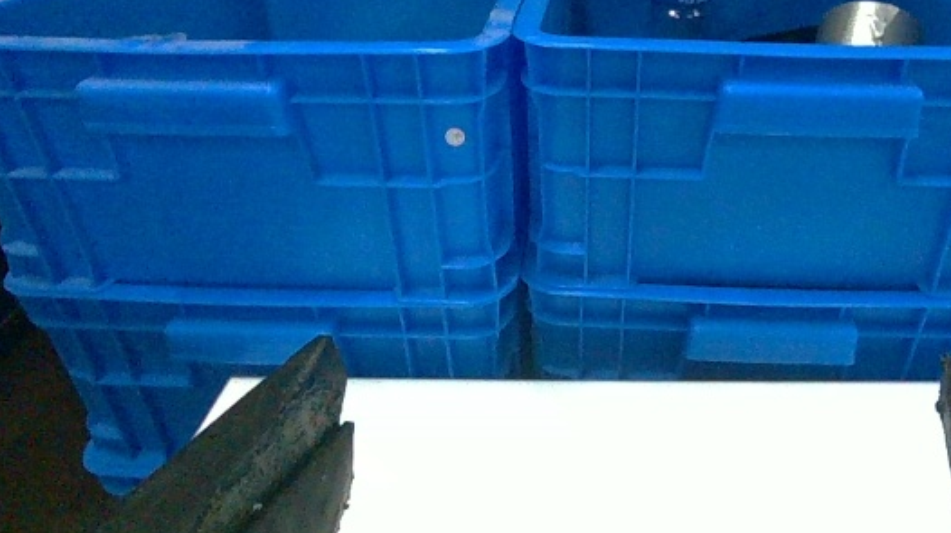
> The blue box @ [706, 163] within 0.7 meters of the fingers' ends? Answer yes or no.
yes
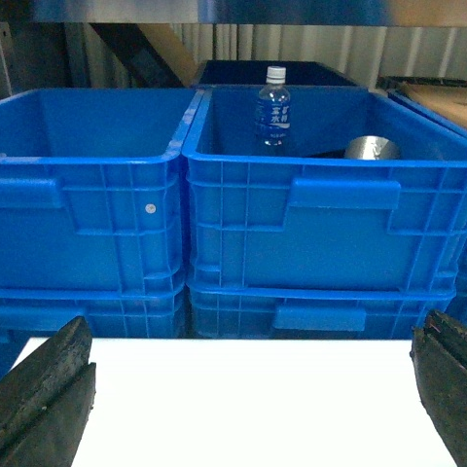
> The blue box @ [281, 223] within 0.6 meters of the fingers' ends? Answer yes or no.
yes
